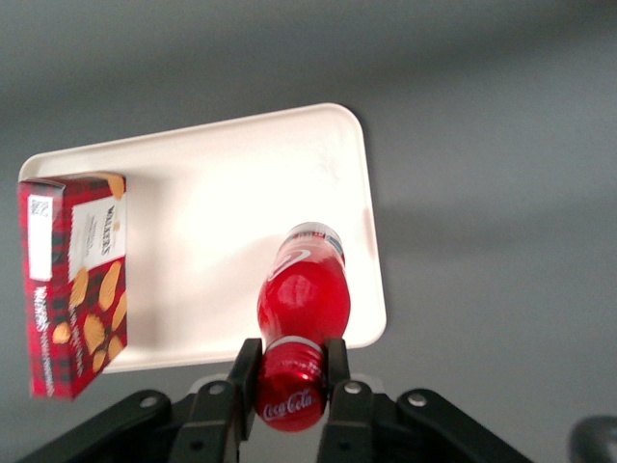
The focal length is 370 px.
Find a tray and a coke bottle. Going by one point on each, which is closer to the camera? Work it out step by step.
Tray: pixel (212, 183), depth ≈ 39.2 cm
Coke bottle: pixel (302, 289), depth ≈ 16.9 cm
Comparison: 16.9 < 39.2
Closer to the camera: coke bottle
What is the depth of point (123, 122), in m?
0.386
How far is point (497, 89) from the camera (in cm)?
35.8
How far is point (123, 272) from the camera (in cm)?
41.2
